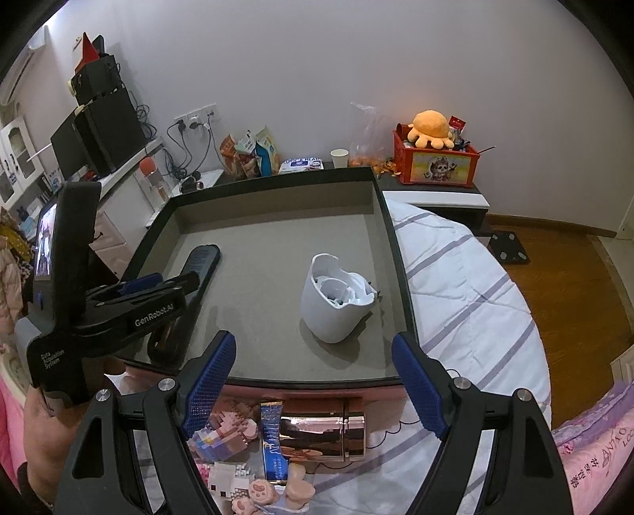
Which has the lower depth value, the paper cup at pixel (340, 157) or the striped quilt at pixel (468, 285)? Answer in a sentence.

From the camera's viewpoint, the closer of the paper cup at pixel (340, 157) and the striped quilt at pixel (468, 285) is the striped quilt.

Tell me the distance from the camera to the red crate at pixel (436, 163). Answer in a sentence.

The red crate at pixel (436, 163) lies at roughly 0.778 m from the camera.

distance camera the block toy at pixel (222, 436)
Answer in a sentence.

The photo places the block toy at pixel (222, 436) at a depth of 0.127 m.

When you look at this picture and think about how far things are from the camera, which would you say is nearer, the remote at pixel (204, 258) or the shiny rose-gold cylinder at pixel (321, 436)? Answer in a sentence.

Between the remote at pixel (204, 258) and the shiny rose-gold cylinder at pixel (321, 436), the lens is nearest to the shiny rose-gold cylinder.

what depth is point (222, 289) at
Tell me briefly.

Measured from the camera, point (222, 289) is 0.248 m away.

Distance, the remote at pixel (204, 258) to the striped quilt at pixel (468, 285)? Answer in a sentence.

The distance from the remote at pixel (204, 258) to the striped quilt at pixel (468, 285) is 0.286 m.

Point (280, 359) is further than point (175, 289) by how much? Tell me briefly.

Relative to point (175, 289), point (280, 359) is further back by 0.046 m.

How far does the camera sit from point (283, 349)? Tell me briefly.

The distance between the lens and point (283, 349) is 0.198 m.

